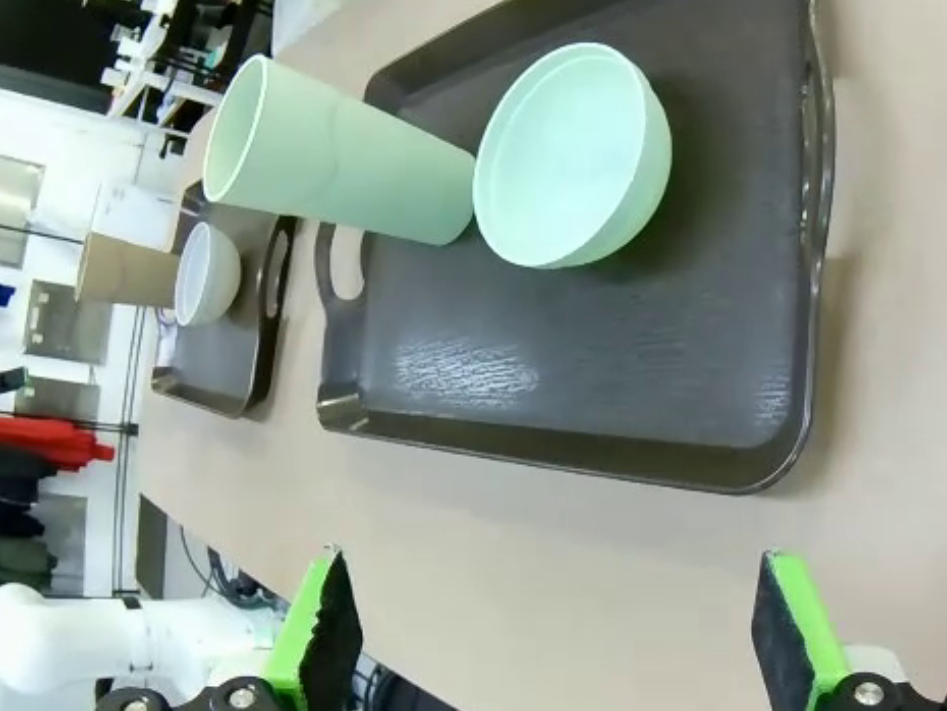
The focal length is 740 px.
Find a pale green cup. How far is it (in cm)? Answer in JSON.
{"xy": [335, 159], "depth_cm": 38.7}
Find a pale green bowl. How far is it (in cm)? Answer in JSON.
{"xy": [575, 155], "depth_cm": 40.1}
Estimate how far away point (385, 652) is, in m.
0.488
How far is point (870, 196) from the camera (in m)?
0.287
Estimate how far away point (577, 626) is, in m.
0.367
